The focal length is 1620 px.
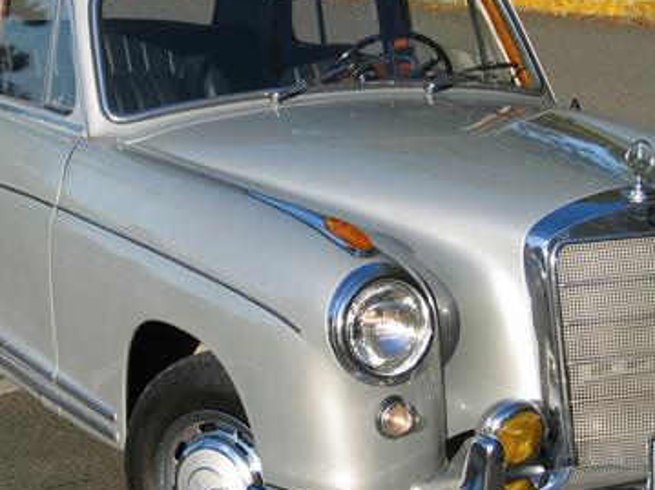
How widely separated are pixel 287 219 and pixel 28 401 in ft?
7.29

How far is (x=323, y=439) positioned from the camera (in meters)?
3.85

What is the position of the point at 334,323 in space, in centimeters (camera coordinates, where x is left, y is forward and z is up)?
(-2, 381, -19)

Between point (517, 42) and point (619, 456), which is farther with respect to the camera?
point (517, 42)

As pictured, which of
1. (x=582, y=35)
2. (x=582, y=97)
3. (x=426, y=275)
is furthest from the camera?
(x=582, y=35)

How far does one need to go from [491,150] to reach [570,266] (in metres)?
0.75

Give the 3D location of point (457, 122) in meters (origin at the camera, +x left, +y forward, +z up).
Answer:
(-0.41, 5.07, 0.38)

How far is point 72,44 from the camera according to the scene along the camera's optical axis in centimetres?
514

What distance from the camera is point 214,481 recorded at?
4225 mm

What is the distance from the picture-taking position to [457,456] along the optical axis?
3992 millimetres

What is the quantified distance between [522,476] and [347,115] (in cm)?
155

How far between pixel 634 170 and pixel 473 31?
1463mm

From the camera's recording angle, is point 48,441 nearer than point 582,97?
Yes

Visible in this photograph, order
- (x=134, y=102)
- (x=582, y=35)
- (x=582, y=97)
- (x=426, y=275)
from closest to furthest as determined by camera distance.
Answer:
(x=426, y=275) < (x=134, y=102) < (x=582, y=97) < (x=582, y=35)

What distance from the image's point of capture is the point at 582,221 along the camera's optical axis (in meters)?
4.17

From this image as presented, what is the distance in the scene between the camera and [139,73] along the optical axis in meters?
5.15

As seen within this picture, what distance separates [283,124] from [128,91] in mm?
503

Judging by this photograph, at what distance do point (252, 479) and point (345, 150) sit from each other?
111cm

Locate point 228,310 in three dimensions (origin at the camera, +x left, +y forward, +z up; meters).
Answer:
(0.25, 4.07, -0.17)

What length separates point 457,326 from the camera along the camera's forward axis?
4.07 m

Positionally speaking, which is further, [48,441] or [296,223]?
[48,441]

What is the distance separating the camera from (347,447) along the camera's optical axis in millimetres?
3845

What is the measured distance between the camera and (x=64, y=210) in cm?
482
